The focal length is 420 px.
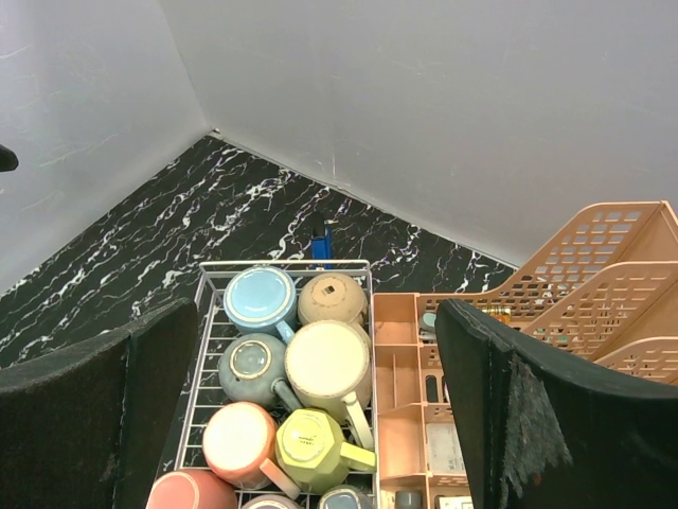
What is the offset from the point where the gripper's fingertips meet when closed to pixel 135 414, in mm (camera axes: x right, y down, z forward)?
(-42, 21, -48)

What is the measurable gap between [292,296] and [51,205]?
0.604 m

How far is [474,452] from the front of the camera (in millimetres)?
112

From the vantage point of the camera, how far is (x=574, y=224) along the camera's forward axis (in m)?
0.475

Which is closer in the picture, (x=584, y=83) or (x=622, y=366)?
(x=622, y=366)

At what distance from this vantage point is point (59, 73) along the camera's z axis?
2.454ft

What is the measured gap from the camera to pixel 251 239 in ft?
2.697

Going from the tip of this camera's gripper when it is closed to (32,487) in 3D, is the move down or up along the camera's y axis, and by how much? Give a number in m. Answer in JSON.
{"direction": "down", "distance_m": 0.021}

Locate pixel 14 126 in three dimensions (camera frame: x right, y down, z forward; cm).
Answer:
(-57.6, -23.3, 72.9)

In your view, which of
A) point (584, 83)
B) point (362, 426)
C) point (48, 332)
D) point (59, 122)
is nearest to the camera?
point (362, 426)

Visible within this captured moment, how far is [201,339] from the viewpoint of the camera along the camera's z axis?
64.4cm

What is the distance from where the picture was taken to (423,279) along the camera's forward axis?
0.735 m

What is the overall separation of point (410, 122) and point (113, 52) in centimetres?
59.9

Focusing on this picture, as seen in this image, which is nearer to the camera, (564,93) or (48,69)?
(564,93)

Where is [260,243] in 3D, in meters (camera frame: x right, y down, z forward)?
(-0.156, -0.029, 0.815)

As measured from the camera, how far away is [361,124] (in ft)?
2.470

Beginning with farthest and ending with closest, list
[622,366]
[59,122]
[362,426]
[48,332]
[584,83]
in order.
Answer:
[59,122] > [48,332] > [584,83] > [362,426] > [622,366]

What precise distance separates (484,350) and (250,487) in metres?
0.490

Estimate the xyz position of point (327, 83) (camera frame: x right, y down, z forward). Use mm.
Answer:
(-21, -309, 734)

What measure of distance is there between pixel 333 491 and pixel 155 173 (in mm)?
817

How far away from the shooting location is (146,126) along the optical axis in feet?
3.064

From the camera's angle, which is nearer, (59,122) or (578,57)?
(578,57)

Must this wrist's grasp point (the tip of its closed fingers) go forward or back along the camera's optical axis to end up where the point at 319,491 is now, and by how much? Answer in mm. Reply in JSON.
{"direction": "forward", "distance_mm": 329}

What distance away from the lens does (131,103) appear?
88.1cm

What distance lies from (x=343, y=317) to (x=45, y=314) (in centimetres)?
57.8

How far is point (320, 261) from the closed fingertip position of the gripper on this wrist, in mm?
462

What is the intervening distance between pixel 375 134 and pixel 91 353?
0.712 m
